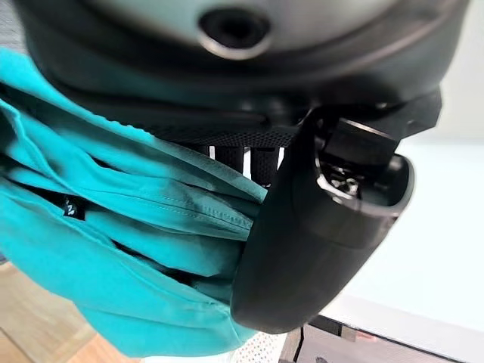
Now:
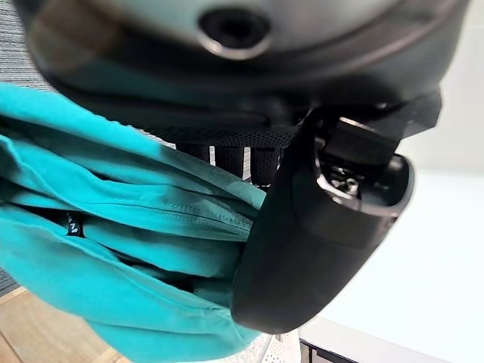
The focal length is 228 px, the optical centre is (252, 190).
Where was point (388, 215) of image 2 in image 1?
on the gripper
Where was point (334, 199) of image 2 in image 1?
on the gripper
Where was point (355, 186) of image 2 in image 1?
on the gripper
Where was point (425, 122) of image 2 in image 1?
on the gripper
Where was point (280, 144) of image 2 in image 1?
on the gripper
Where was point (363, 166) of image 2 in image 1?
on the gripper
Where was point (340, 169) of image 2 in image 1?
on the gripper
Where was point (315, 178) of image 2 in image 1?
on the gripper
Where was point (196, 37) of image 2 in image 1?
on the gripper
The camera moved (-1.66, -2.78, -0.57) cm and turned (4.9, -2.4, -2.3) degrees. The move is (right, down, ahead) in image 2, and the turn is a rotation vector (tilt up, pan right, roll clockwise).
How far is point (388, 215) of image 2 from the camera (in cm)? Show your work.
Same point in image 1: it moves with the camera, so can't triangulate
Estimated depth ≈ 6.2 cm
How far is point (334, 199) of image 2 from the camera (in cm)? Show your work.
Same point in image 1: it moves with the camera, so can't triangulate
Estimated depth ≈ 6.2 cm
